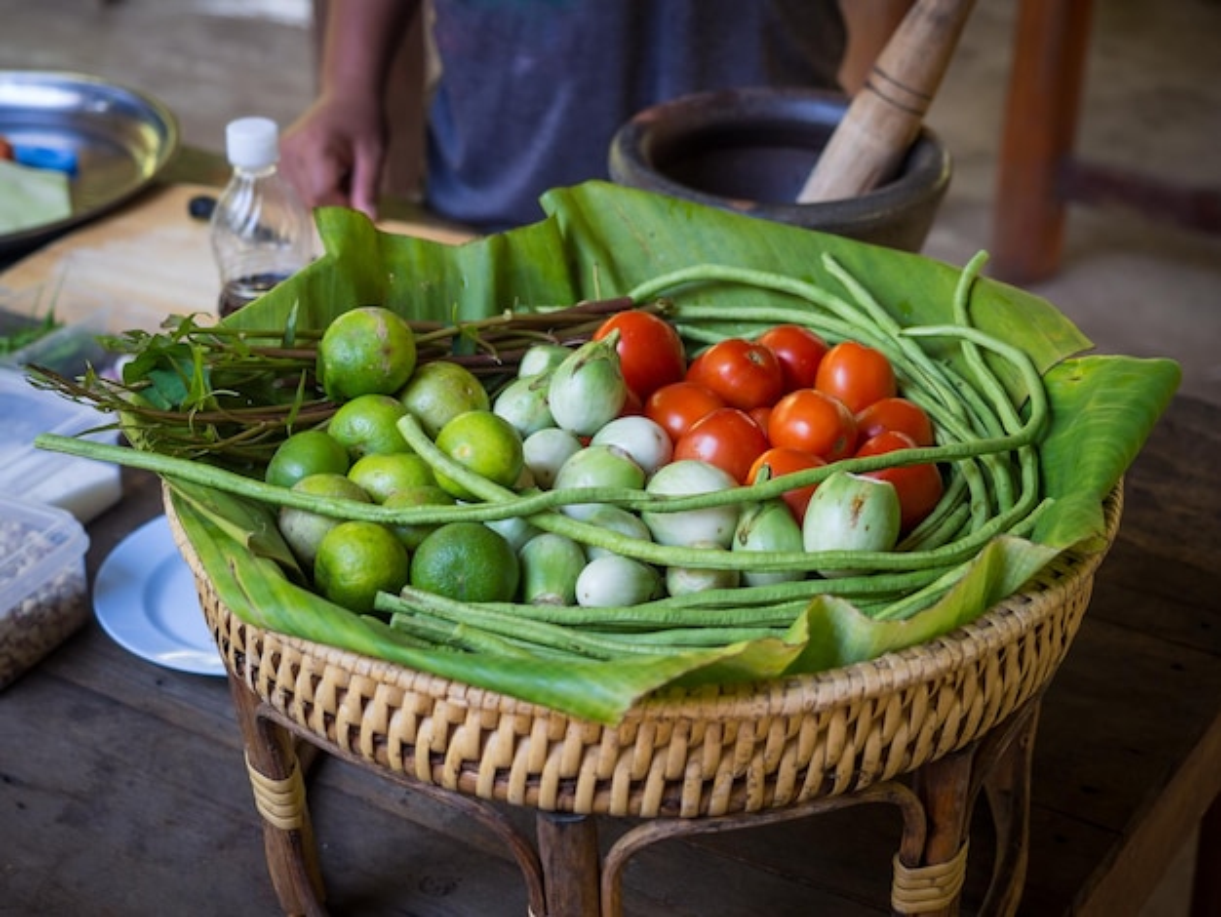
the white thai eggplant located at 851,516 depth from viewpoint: 95.8 centimetres
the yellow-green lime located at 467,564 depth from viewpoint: 94.6 centimetres
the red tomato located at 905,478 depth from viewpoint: 102.2 centimetres
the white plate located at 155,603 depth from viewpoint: 125.8 centimetres
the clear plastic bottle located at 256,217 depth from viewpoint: 159.9 centimetres
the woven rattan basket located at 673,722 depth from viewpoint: 86.9 centimetres
